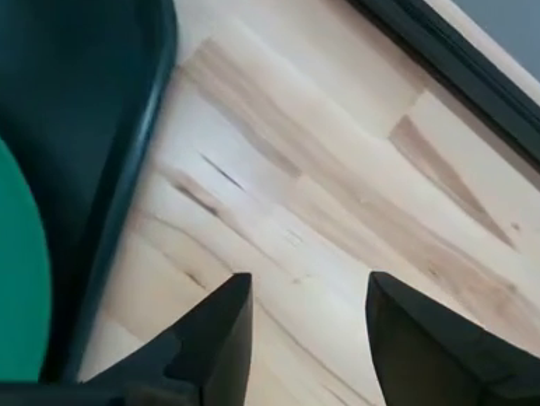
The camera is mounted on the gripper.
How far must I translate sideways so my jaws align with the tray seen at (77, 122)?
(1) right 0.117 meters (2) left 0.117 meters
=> (2) left 0.117 meters
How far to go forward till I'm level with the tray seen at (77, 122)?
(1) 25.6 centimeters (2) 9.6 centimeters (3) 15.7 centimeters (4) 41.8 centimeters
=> (3) 15.7 centimeters
